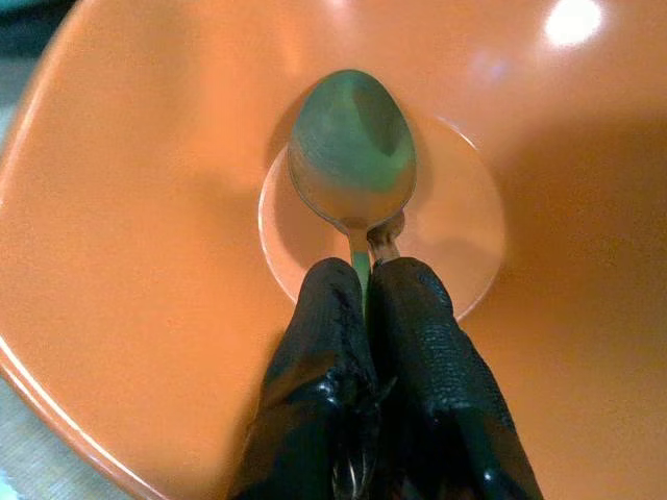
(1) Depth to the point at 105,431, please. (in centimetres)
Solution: 9.0 centimetres
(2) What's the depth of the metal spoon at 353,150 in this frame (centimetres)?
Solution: 13.9 centimetres
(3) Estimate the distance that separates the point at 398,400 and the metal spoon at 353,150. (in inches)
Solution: 3.6 inches
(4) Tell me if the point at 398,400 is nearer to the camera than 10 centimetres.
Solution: yes
